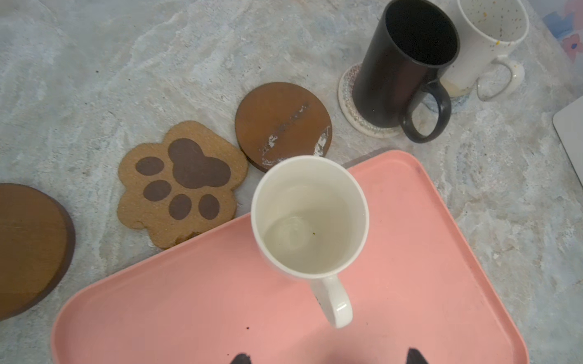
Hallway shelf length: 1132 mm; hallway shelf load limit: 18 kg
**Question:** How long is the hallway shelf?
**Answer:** 1132 mm

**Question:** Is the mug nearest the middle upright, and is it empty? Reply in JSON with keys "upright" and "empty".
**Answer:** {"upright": true, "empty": true}

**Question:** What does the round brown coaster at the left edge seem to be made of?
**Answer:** Wood

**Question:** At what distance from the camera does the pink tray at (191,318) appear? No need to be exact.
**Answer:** about 25 centimetres

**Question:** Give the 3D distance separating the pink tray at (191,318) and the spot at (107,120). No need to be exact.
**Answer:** about 20 centimetres

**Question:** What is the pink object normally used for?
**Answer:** It is a tray, normally used for carrying or holding items such as cups and food.

